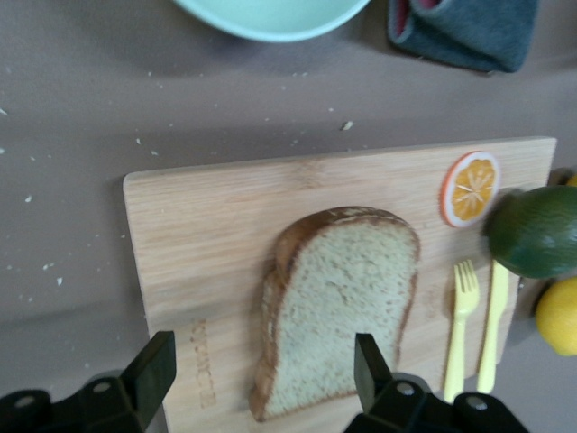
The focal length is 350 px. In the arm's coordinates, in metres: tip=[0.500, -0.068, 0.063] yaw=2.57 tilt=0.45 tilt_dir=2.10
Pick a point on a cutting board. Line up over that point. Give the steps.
Cutting board: pixel (207, 225)
Spot straight below the gripper: (237, 293)
Gap right in the picture: about -0.014 m
Gap up in the picture: about 0.046 m
Picture right, in the arm's axes = (cos(yaw), sin(yaw)) = (cos(2.57), sin(2.57)) = (-0.841, 0.541)
Picture up, in the arm's axes = (-sin(yaw), cos(yaw)) = (-0.541, -0.841)
Move = gap right * picture right + gap up * picture up = -0.014 * (-0.841, 0.541) + 0.046 * (-0.541, -0.841) = (-0.013, -0.046) m
Goal = tip + move = (0.500, -0.068) + (-0.013, -0.046) = (0.487, -0.114) m
Length of the move = sqrt((-0.013)^2 + (-0.046)^2) = 0.048 m
Already lined up (within 0.02 m)? 0.048 >= 0.02, so no
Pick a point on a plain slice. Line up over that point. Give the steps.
Plain slice: pixel (341, 281)
Spot straight below the gripper: (237, 293)
Gap right in the picture: about 0.062 m
Gap up in the picture: about 0.001 m
Picture right, in the arm's axes = (cos(yaw), sin(yaw)) = (cos(2.57), sin(2.57)) = (-0.841, 0.541)
Picture up, in the arm's axes = (-sin(yaw), cos(yaw)) = (-0.541, -0.841)
Move = gap right * picture right + gap up * picture up = 0.062 * (-0.841, 0.541) + 0.001 * (-0.541, -0.841) = (-0.053, 0.033) m
Goal = tip + move = (0.500, -0.068) + (-0.053, 0.033) = (0.447, -0.035) m
Length of the move = sqrt((-0.053)^2 + 0.033^2) = 0.062 m
Already lined up (within 0.02 m)? 0.062 >= 0.02, so no
